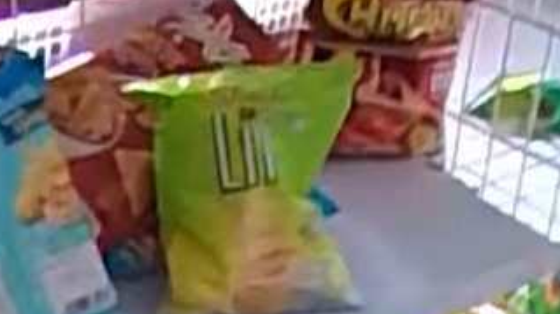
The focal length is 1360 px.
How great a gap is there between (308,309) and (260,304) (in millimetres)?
40

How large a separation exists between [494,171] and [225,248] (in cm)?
52.5

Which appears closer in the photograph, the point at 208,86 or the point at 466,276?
the point at 208,86

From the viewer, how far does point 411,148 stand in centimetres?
133.1

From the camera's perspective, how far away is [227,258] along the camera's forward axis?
100.4 cm

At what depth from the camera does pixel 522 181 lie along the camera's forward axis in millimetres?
1417

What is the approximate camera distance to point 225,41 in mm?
1161

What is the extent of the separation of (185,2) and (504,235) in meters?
0.359

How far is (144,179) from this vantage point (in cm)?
107.9

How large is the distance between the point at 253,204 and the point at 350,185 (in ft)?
0.999

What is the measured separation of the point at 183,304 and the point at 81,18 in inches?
11.98

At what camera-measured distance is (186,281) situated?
1.020 meters

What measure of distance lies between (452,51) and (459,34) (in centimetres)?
4.1

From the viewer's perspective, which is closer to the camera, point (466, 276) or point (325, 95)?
point (325, 95)

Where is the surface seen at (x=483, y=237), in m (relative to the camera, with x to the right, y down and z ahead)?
(0.174, 0.070, 1.185)

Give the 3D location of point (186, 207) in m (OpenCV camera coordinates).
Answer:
(-0.069, 0.038, 1.004)

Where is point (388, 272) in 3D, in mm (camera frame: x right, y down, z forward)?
(86, 92, 1091)

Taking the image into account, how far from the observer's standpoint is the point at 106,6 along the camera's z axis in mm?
1193

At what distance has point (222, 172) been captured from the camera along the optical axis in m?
1.049

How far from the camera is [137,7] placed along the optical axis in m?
1.192
